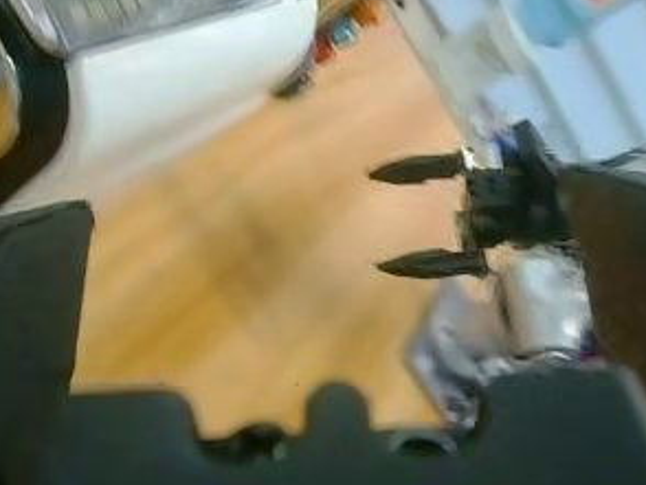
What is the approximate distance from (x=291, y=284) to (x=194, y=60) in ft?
1.119

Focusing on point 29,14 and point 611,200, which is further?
point 29,14

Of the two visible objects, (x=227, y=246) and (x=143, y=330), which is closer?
(x=143, y=330)

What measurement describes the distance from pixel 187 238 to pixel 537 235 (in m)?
0.268

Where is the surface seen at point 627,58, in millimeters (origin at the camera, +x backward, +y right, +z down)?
(-2218, 1022, -620)

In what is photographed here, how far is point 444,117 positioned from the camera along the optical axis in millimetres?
1056

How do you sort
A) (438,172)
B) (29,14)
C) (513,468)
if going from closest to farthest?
(513,468) → (29,14) → (438,172)

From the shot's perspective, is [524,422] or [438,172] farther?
[438,172]

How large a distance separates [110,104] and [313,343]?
382mm

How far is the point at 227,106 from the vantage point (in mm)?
330

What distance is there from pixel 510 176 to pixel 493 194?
1.8cm

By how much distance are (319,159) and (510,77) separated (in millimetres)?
1850

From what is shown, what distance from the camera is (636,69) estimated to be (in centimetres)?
222.1

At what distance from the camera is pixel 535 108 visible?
2378 millimetres

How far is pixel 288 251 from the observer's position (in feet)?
2.000

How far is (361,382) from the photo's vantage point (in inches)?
24.30

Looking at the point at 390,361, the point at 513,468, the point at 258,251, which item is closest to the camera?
the point at 513,468

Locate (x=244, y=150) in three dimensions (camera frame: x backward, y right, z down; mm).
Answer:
(-620, -74, -88)

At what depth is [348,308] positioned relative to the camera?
2.131 ft

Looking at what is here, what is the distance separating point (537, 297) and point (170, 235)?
1.195ft

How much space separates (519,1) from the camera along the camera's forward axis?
2144mm

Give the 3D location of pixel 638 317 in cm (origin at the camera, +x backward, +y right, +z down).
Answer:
(-9.7, 4.7, 1.1)

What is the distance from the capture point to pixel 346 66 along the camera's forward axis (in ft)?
2.799
